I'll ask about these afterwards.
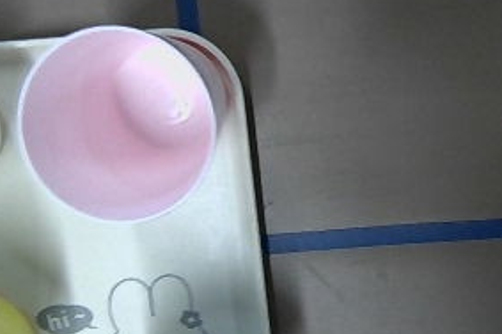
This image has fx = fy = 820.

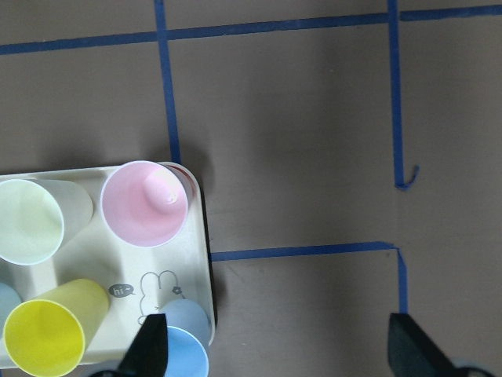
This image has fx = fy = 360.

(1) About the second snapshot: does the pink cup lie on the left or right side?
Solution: left
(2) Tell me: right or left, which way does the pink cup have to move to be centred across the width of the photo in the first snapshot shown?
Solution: right
